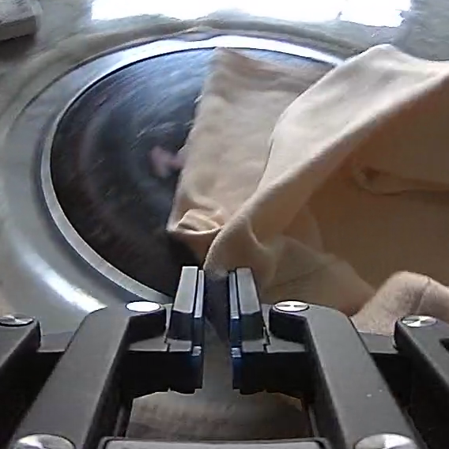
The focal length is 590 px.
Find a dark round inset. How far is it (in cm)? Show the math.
Location: (126, 135)
Edges: (50, 154), (178, 170)
Size in the image = √((178 − 50)² + (170 − 154)²) = 129 px
True size ≈ 7.2 cm
Distance = focal length × true size ÷ size in the image = 590 × 7.2 ÷ 129 = 32.9 cm
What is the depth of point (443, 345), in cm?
8.6
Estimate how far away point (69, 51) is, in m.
0.400
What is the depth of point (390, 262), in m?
0.249
